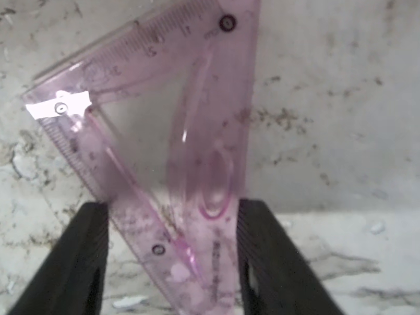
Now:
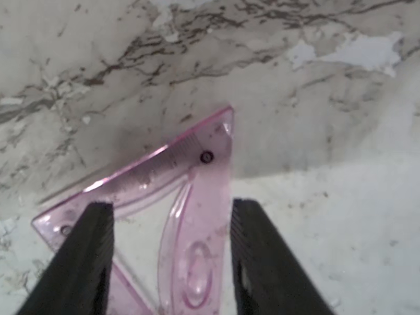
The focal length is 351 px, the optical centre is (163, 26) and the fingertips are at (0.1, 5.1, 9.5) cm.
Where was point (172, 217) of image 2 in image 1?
[184, 96]
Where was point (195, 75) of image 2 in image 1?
out of view
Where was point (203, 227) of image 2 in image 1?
[220, 109]
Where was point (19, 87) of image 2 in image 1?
out of view
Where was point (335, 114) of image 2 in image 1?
out of view
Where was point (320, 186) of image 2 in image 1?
[372, 70]
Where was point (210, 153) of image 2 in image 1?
[231, 17]
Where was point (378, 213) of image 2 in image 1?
out of view
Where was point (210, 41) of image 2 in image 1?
out of view
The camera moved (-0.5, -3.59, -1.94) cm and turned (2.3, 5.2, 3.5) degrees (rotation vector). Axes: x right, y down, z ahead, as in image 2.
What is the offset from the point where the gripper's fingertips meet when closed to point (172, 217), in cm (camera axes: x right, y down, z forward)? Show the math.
In image 1: (184, 96)
Lens distortion: small
Without the rotation = (184, 96) rotated by (-2.3, -5.2, -3.5) degrees = (157, 110)
Shift in y = 110 - 217 = -107 px
Pixels from centre = 110 - 26 = 84 px
Depth = (focal length * move down - pixels from centre * move ahead) / shift = (351 * (-3.59) - 84 * (-1.94)) / (-107) = (-1260.09 - (-162.96)) / (-107) = -1097.13 / (-107) = 10.3 cm
Right of the camera ~ 0.3 cm
Down from the camera ~ 5.3 cm
From the fingertips = (right, down, depth) - fingertips = (0.3, 5.3, 10.3) - (0.1, 5.1, 9.5) = (0.2, 0.2, 0.8) cm
Between the fingers? maybe
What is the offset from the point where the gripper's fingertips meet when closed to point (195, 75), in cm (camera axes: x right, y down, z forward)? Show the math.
In image 1: out of view, so can't triangulate
Depth by eye ~ 9.8 cm
Right of the camera = (x - centre x) * depth / focal length = (195 - 163) * 9.8 / 351 = 0.9 cm
Down from the camera = (y - centre y) * depth / focal length = (75 - 26) * 9.8 / 351 = 1.4 cm
From the fingertips = (right, down, depth) - fingertips = (0.9, 1.4, 9.8) - (0.1, 5.1, 9.5) = (0.8, -3.7, 0.3) cm
Between the fingers? no
